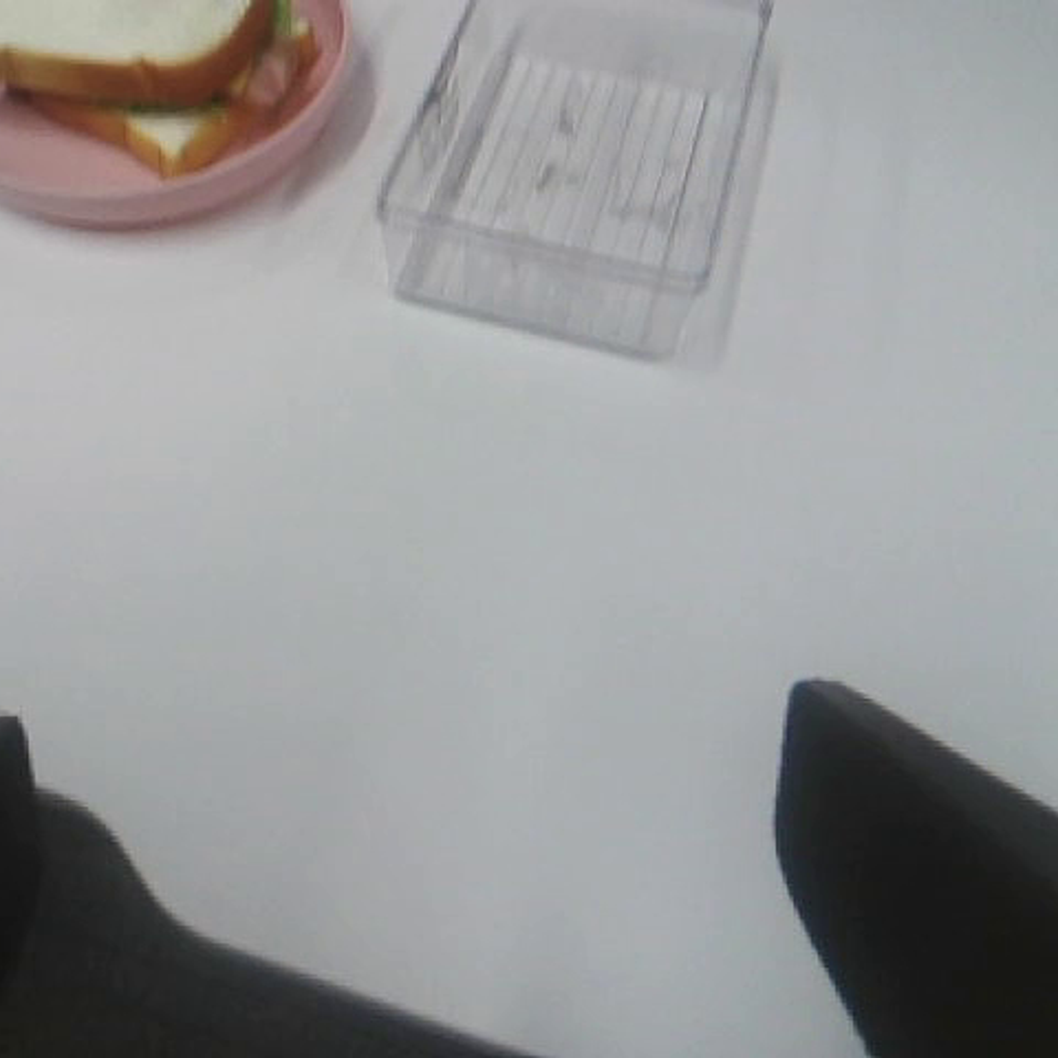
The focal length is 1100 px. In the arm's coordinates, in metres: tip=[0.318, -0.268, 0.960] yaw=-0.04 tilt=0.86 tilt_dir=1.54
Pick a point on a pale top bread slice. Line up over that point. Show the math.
Pale top bread slice: pixel (170, 54)
Where the gripper would land: (370, 974)
Offset right in the image ≈ -0.086 m
Offset up in the image ≈ 0.356 m
Image right, in the arm's axes = (cos(yaw), sin(yaw)) = (cos(-0.04), sin(-0.04)) = (0.999, -0.040)
Image up, in the arm's axes = (-sin(yaw), cos(yaw)) = (0.040, 0.999)
Move = offset right * image right + offset up * image up = -0.086 * (0.999, -0.040) + 0.356 * (0.040, 0.999) = (-0.072, 0.359) m
New position = tip + move = (0.318, -0.268) + (-0.072, 0.359) = (0.246, 0.091) m
Length of the move = sqrt((-0.072)^2 + 0.359^2) = 0.366 m
Already lined up (within 0.02 m)? 0.366 >= 0.02, so no
